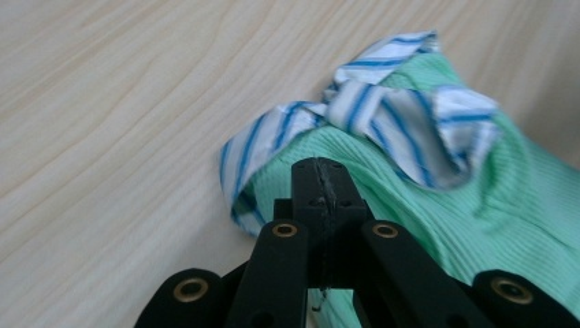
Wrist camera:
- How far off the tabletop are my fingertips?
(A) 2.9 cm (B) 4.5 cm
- (A) 2.9 cm
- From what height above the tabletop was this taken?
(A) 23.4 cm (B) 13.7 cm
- (B) 13.7 cm
